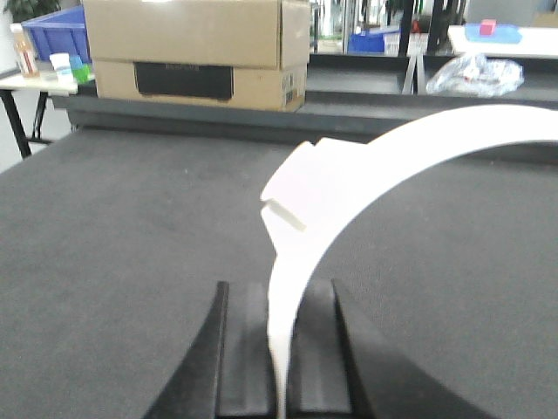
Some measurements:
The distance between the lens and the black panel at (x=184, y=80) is 96.5 centimeters.
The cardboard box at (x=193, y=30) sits 91.2 centimeters from the camera.
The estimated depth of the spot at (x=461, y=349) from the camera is 47.3 centimeters.
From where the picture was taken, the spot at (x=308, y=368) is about 8.3 centimeters away.
